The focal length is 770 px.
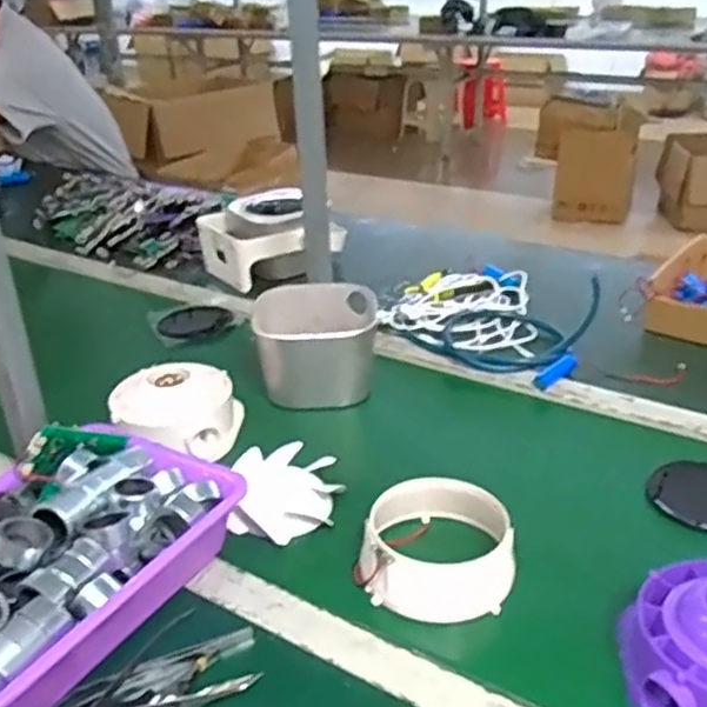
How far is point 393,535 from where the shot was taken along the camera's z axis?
2.313 ft

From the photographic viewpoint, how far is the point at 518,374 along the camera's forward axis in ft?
3.067

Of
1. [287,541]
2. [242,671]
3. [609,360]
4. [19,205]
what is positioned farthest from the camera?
[19,205]

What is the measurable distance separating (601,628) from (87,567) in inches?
16.41

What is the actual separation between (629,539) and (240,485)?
1.182ft

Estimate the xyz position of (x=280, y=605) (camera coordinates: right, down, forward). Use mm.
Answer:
(-59, 203, 614)

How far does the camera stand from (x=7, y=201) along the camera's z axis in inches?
73.27

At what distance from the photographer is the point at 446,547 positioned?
0.694 m

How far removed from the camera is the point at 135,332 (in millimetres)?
2126

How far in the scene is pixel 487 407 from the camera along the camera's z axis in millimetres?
908

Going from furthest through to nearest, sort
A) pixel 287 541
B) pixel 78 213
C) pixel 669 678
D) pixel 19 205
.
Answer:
pixel 19 205
pixel 78 213
pixel 287 541
pixel 669 678

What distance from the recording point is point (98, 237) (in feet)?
4.673

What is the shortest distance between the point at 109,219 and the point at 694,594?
119.1 centimetres

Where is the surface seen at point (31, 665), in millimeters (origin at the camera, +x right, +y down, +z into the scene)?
(-204, 198, 481)

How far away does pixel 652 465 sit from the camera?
77.9cm

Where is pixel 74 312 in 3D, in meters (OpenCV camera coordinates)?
(-0.735, -0.105, 2.054)

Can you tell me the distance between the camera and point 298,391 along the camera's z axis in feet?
2.924

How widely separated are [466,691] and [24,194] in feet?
5.577

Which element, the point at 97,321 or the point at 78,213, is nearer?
the point at 78,213

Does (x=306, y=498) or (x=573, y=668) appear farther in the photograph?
(x=306, y=498)

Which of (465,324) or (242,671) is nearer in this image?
(242,671)

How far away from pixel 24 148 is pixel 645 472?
1.703m

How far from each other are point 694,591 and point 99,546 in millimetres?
434
